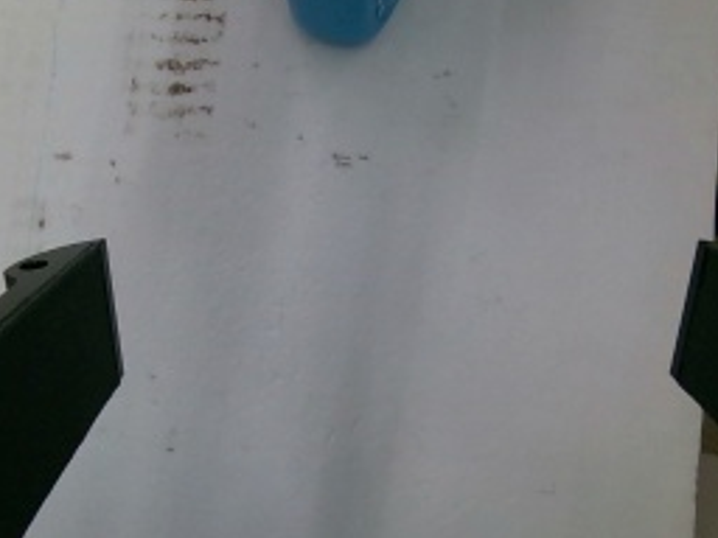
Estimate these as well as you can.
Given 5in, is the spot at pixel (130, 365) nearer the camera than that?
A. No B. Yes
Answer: A. No
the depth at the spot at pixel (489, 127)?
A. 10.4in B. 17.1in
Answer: A. 10.4in
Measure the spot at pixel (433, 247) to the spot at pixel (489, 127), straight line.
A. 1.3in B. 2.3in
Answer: B. 2.3in
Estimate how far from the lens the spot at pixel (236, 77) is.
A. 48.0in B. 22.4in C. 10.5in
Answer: C. 10.5in
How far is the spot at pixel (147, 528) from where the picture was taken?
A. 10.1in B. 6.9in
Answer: A. 10.1in
